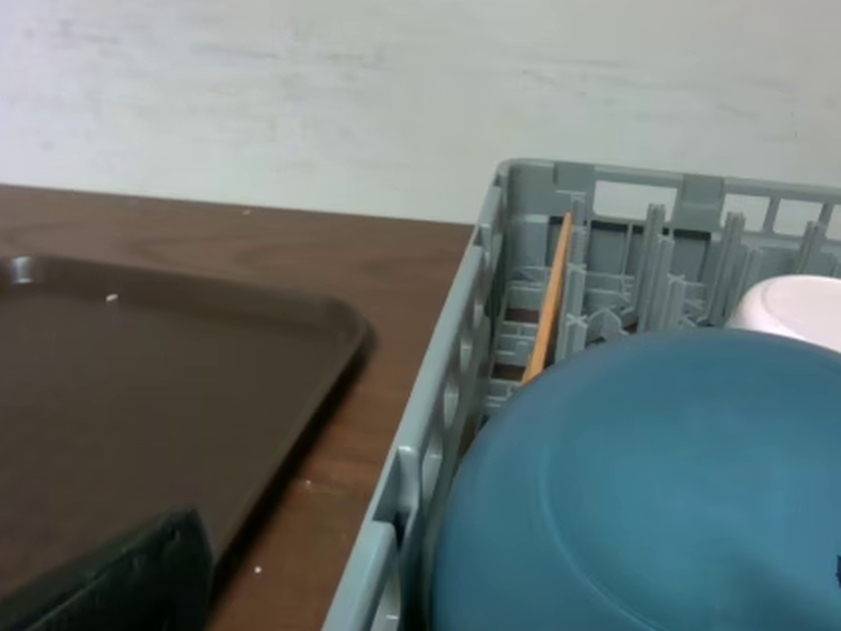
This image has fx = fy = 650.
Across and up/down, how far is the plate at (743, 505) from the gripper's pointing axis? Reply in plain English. Aligning the claw with the plate at (743, 505) in the gripper's own frame takes 0.063 metres to the right and 0.050 metres down.
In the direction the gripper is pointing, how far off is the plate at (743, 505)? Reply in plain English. Along where the gripper points, the separation between its tips and the plate at (743, 505) is 0.071 metres.
